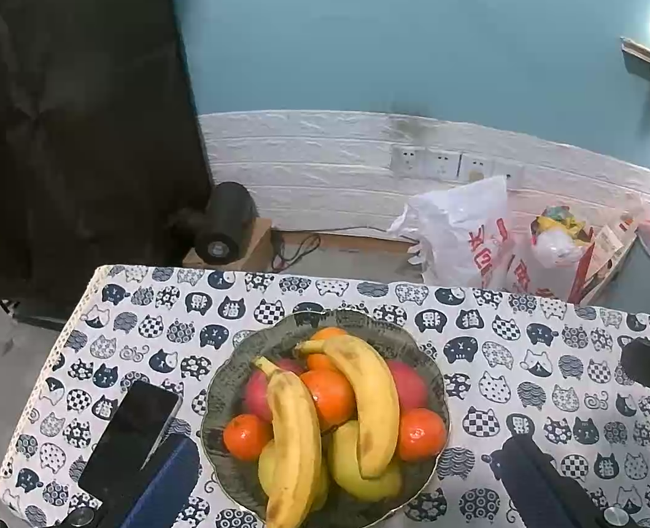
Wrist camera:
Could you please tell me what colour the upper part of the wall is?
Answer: The upper part of the wall is blue.
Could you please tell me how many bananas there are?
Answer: There are two bananas.
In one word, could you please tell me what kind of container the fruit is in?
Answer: Bowl
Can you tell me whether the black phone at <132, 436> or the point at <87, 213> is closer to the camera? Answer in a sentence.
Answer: Looking at the black phone at <132, 436> and the point at <87, 213>, the camera sits closer to the black phone at <132, 436>.
